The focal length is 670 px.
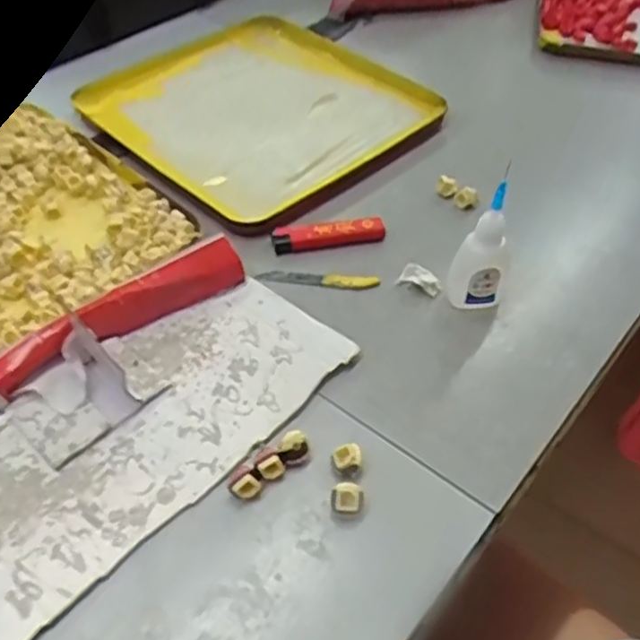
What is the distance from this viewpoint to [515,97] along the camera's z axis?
0.79 metres

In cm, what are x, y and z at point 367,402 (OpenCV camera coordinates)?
(2.6, 4.7, 37.9)

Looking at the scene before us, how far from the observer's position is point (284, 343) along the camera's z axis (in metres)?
0.41

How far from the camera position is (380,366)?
39.6cm

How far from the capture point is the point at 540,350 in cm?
40.8

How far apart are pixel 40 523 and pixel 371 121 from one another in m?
0.40

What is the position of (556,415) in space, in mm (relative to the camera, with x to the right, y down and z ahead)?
(130, 53, 372)

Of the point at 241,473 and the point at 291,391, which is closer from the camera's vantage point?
the point at 241,473

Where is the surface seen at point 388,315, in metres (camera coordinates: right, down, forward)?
(0.043, -0.002, 0.423)

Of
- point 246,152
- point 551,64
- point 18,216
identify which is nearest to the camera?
point 18,216

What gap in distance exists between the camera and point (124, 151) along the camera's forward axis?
517mm

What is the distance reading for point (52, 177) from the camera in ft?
1.63

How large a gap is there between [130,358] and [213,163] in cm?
20.3

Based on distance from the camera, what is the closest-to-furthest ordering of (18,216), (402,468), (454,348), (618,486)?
(402,468) < (454,348) < (18,216) < (618,486)

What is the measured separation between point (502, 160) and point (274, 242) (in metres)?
0.57

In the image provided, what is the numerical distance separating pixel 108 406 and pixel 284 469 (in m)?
0.11

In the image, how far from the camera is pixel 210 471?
1.141 ft

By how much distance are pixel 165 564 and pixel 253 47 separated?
50.7 centimetres

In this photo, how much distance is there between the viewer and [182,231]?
1.494 feet

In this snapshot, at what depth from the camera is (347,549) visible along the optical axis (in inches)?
12.73

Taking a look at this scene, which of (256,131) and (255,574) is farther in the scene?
(256,131)

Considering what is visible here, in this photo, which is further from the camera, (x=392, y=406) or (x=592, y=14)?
(x=592, y=14)

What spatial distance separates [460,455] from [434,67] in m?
0.67
